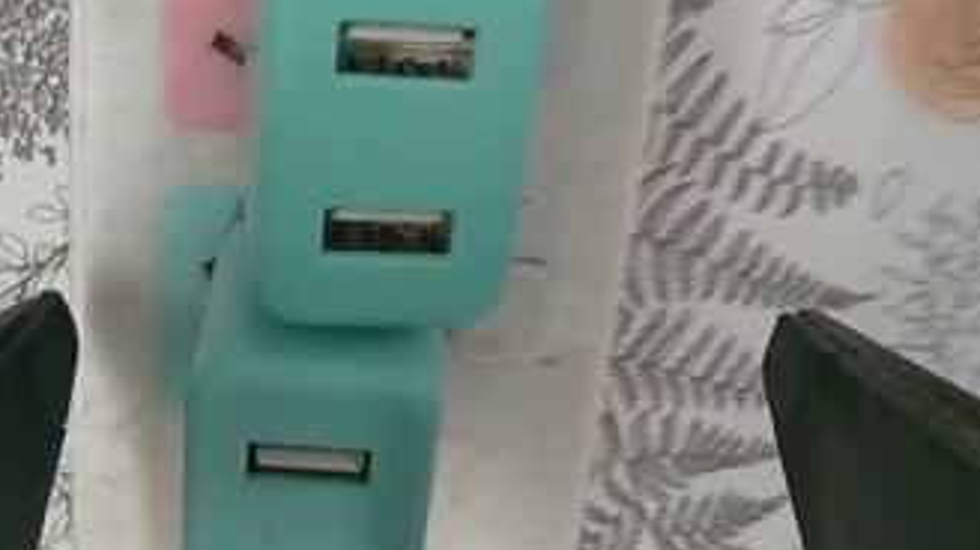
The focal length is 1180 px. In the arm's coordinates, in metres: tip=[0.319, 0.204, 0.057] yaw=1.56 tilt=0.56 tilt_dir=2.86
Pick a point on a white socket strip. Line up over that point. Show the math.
White socket strip: at (602, 67)
Going straight down, the gripper lands at: (419, 331)
Error right in the picture ≈ 0.028 m
Error up in the picture ≈ 0.029 m
Picture right, in the arm's axes = (cos(yaw), sin(yaw)) = (cos(1.56), sin(1.56)) = (0.011, 1.000)
Picture up, in the arm's axes = (-sin(yaw), cos(yaw)) = (-1.000, 0.011)
Move = error right × picture right + error up × picture up = 0.028 × (0.011, 1.000) + 0.029 × (-1.000, 0.011) = (-0.029, 0.028) m
New position = tip + move = (0.319, 0.204) + (-0.029, 0.028) = (0.290, 0.232) m
Length of the move = √((-0.029)² + 0.028²) = 0.040 m
Lined up before the move (within 0.02 m)? 0.040 ≥ 0.02, so no
